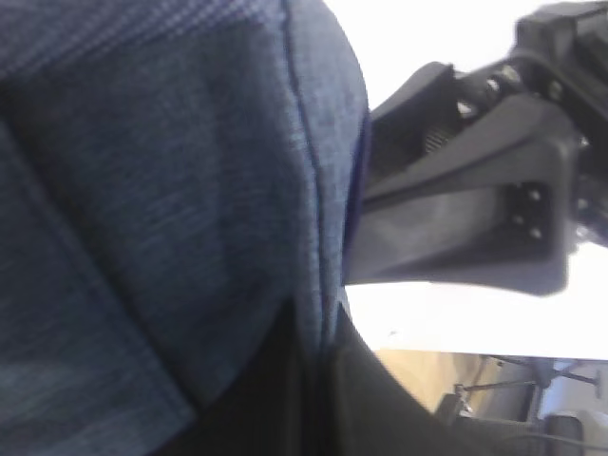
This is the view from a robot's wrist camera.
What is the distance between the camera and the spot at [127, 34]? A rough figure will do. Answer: Roughly 4 in.
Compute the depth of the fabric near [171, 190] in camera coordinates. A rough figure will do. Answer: I'd estimate 4 in.
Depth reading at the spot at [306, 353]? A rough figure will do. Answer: Depth: 4 in.
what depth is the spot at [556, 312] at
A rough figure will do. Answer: It's 39 in away.
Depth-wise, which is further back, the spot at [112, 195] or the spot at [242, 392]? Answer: That would be the spot at [112, 195].
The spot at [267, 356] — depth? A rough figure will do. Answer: It's 3 in away.
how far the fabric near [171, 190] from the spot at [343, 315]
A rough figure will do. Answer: 2 in or so.
